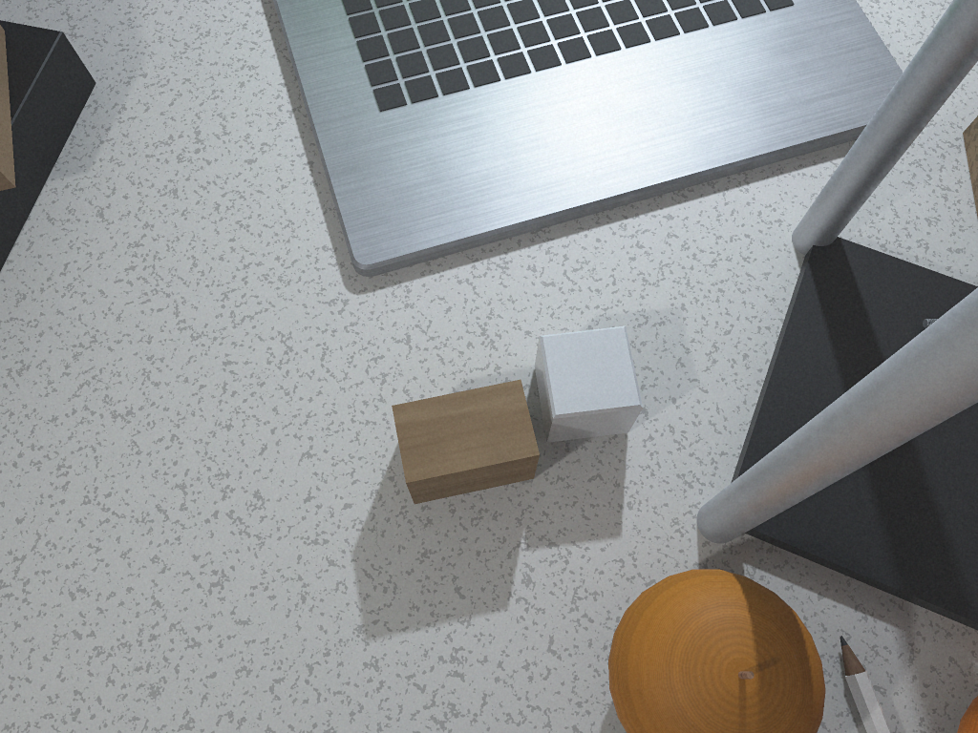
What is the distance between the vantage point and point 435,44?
0.475 metres

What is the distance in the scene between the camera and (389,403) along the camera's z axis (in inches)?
15.91

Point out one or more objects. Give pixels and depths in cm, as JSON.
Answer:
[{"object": "cube", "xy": [586, 384], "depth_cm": 36.4}]

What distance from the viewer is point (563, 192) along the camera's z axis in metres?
0.437

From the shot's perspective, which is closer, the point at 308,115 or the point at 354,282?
the point at 354,282

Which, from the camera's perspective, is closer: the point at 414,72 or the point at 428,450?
the point at 428,450

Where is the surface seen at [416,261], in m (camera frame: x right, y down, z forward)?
(-0.039, -0.057, 0.429)

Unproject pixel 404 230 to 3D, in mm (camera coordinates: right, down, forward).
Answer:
(-46, -73, 428)

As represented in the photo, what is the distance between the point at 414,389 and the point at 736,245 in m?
0.195

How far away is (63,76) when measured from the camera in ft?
1.467

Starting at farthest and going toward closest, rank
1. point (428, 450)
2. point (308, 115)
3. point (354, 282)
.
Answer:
point (308, 115) → point (354, 282) → point (428, 450)

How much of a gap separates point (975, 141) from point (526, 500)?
0.331 metres

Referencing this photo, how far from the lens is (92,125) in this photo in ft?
1.530

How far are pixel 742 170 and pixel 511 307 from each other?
0.158m

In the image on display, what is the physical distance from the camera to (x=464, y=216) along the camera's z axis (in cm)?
43.1

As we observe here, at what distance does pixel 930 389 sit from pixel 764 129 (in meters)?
0.306

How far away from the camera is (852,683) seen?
350 millimetres

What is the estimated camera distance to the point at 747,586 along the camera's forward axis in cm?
31.1
